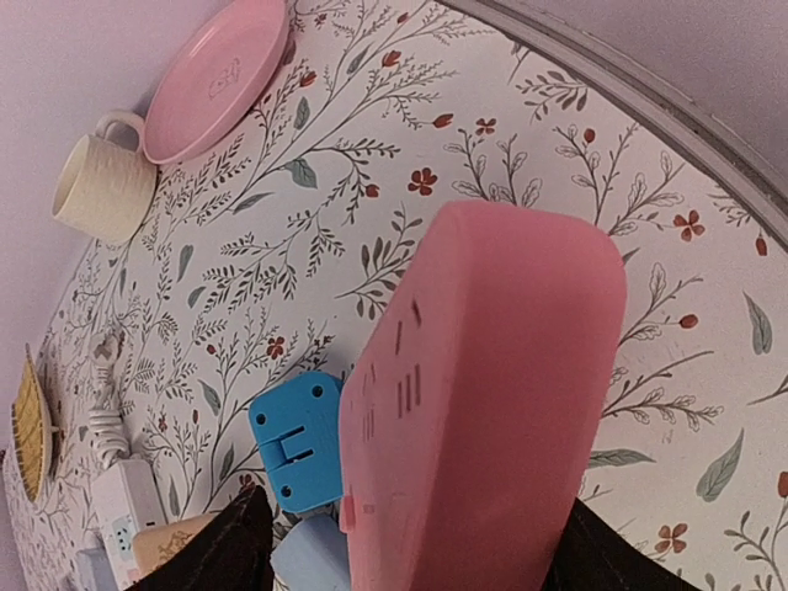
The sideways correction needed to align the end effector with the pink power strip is 1.0 centimeters to the right.
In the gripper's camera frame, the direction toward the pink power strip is up.
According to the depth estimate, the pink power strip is 5.8 centimeters from the camera.
